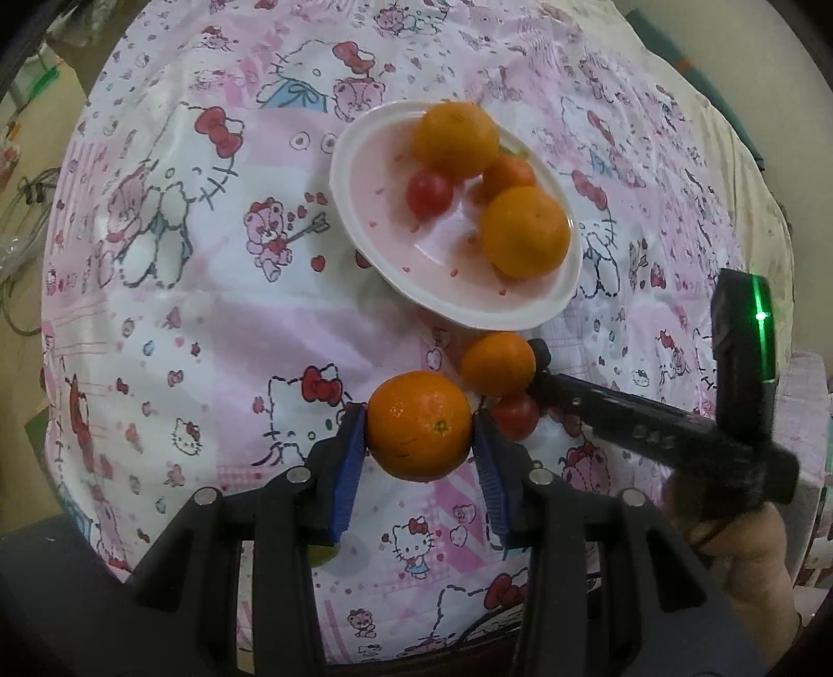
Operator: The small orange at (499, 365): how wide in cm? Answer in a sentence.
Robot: For the small orange at (499, 365), the width is 4.5 cm.
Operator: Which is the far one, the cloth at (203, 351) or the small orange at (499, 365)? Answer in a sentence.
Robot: Seen from the camera, of the cloth at (203, 351) and the small orange at (499, 365) the further one is the small orange.
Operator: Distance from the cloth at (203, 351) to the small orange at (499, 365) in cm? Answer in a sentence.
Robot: The small orange at (499, 365) and the cloth at (203, 351) are 16.0 cm apart.
